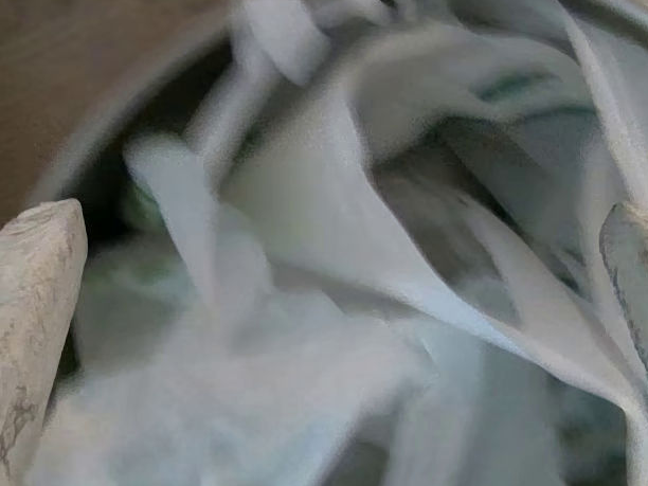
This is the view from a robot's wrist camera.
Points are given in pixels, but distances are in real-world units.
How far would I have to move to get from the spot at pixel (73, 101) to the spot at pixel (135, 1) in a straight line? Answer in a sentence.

The segment joining the spot at pixel (73, 101) and the spot at pixel (135, 1) has a length of 7.0 centimetres.

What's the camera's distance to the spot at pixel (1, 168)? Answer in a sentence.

As far as I can tell, the spot at pixel (1, 168) is 40.7 centimetres from the camera.

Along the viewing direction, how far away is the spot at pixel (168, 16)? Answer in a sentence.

The estimated depth of the spot at pixel (168, 16) from the camera is 41.4 centimetres.

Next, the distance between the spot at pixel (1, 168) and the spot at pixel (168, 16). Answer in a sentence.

Between the spot at pixel (1, 168) and the spot at pixel (168, 16), the distance is 13.7 centimetres.

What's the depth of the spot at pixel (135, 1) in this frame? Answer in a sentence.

In camera coordinates, the spot at pixel (135, 1) has a depth of 40.9 centimetres.

